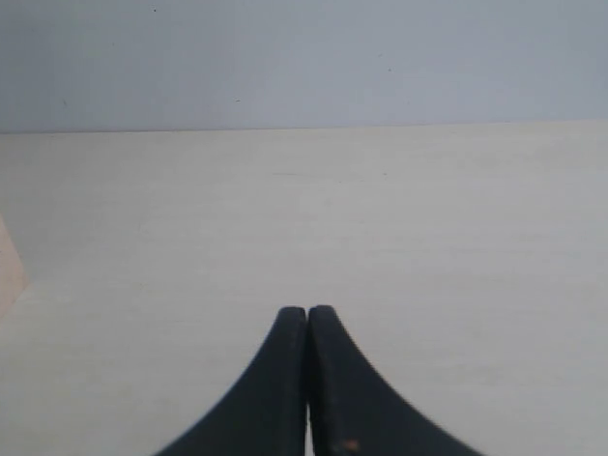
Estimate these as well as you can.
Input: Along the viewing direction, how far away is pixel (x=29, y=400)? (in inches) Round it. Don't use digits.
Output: Thirteen inches.
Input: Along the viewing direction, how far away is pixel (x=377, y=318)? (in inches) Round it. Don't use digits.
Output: Fifteen inches.
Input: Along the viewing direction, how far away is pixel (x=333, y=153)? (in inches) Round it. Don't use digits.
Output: Twenty-four inches.
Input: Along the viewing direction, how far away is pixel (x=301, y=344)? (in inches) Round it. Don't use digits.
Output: Four inches.
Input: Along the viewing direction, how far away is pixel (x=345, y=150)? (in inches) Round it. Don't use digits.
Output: Twenty-five inches.
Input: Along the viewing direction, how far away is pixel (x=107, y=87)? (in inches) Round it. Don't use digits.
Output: Twenty-six inches.
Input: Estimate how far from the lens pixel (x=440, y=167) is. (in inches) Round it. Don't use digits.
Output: Twenty-three inches.
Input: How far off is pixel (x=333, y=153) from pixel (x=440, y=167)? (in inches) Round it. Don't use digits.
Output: Five inches.
